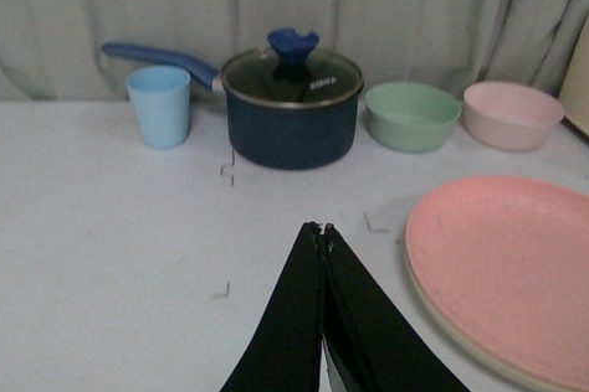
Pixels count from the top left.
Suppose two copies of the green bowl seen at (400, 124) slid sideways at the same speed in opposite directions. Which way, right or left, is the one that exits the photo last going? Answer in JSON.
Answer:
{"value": "left"}
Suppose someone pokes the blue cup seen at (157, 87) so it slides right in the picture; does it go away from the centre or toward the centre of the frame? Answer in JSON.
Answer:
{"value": "toward the centre"}
